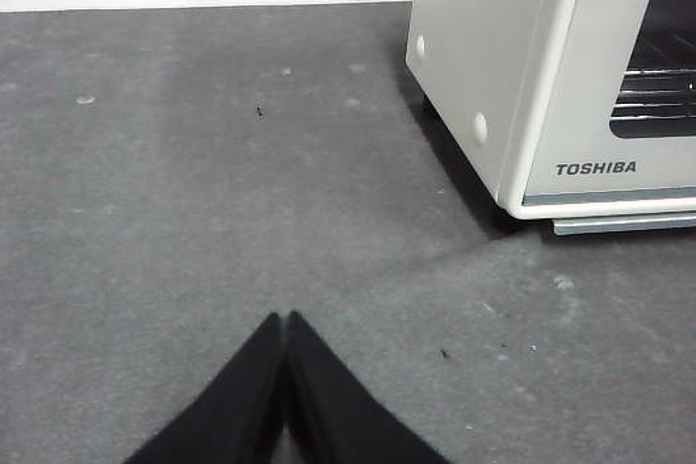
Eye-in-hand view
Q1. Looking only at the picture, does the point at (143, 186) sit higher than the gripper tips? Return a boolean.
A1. true

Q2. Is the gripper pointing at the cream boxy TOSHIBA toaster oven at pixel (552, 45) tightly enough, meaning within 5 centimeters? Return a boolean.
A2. false

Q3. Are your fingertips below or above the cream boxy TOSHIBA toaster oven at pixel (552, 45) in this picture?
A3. below

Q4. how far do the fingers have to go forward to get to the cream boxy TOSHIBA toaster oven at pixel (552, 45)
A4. 6.2 inches

